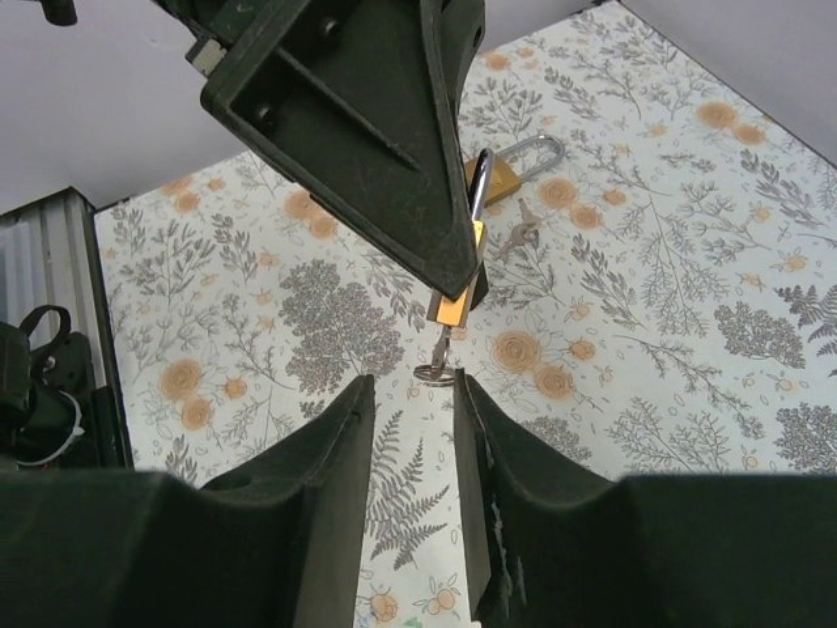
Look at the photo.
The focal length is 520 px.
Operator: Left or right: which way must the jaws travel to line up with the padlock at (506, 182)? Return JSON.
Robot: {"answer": "right"}
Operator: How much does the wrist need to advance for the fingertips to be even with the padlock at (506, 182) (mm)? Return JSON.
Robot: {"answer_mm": 356}
